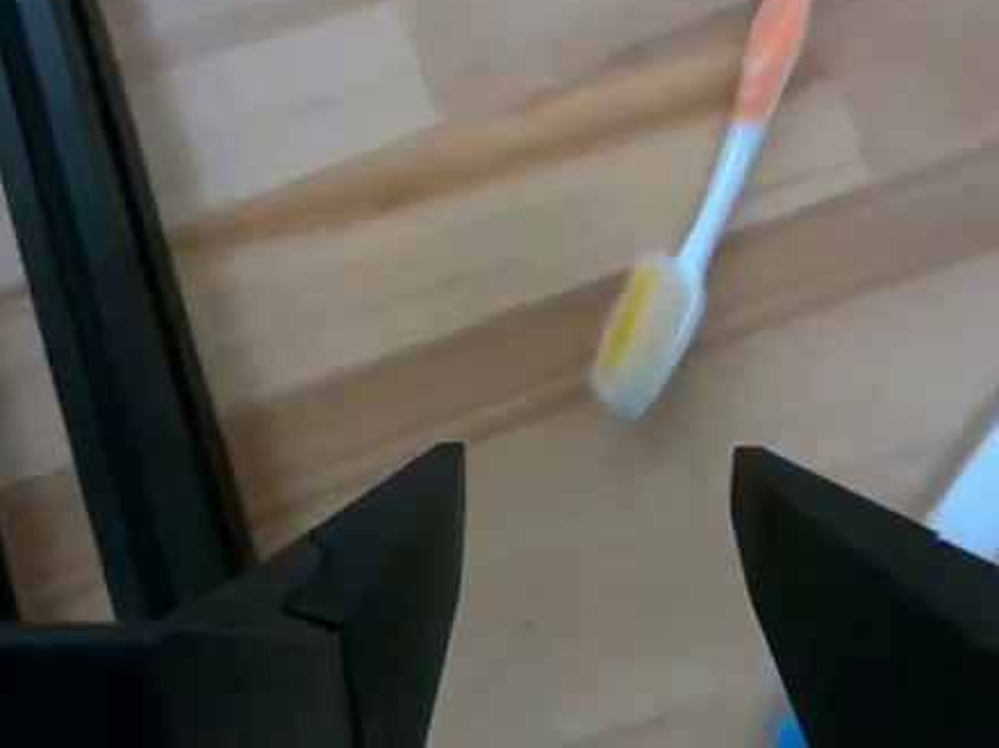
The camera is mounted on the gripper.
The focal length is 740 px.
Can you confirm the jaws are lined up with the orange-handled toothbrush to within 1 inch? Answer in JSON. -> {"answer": false}
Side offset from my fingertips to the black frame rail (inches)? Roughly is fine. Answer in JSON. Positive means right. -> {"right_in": -4}
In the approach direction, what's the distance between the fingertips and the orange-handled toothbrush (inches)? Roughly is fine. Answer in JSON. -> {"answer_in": 2}
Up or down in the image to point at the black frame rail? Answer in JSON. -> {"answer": "up"}
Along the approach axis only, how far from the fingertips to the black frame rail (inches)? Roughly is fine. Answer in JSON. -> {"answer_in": 2}
